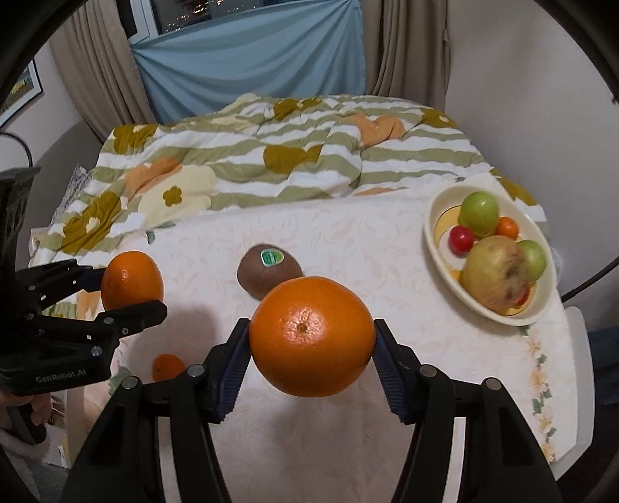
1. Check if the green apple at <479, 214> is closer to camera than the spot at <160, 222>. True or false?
True
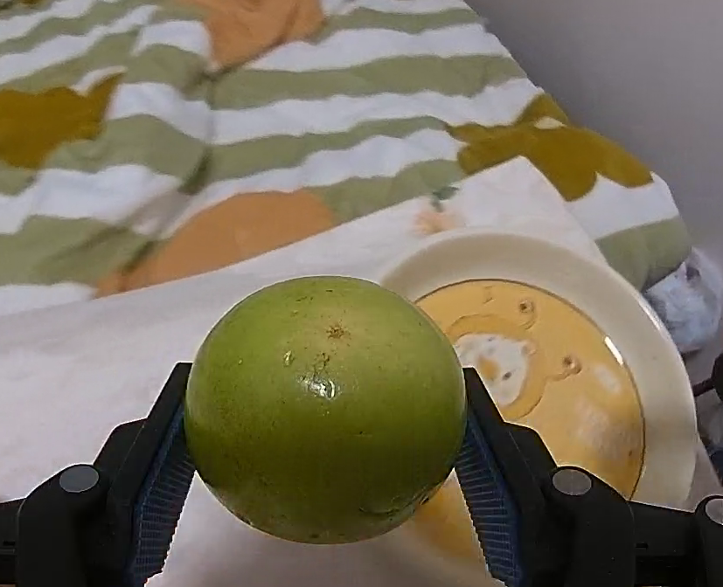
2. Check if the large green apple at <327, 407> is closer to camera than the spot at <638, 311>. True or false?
True
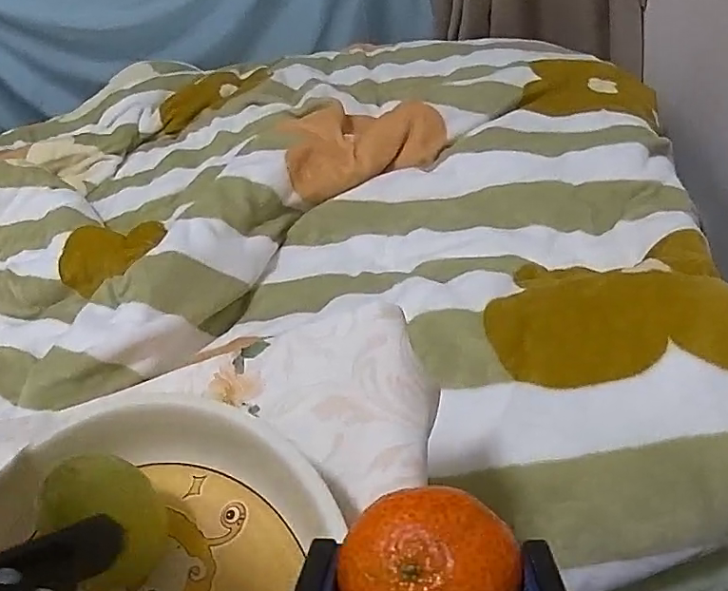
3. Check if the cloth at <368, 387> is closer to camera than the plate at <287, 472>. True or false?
False
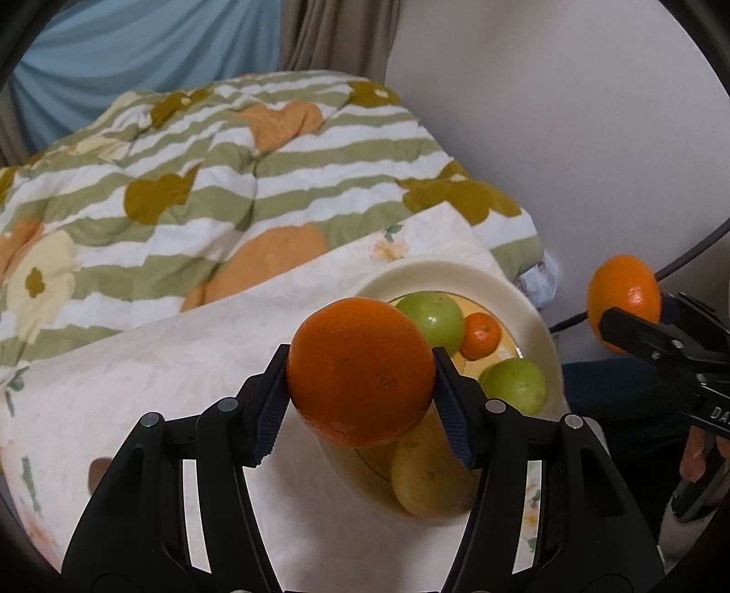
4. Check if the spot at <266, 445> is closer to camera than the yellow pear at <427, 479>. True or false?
True
